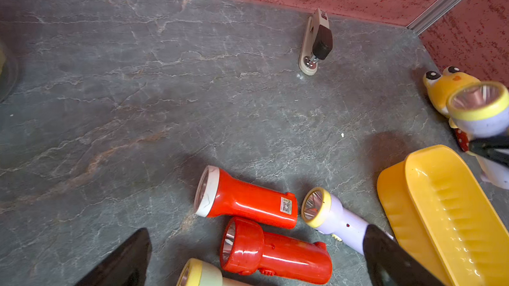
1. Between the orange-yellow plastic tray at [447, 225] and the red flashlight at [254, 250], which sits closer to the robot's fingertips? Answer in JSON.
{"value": "red flashlight"}
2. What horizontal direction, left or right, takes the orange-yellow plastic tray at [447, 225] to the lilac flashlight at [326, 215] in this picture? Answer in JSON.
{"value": "left"}
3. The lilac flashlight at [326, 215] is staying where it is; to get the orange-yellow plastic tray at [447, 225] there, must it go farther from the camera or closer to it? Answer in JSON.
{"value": "closer"}
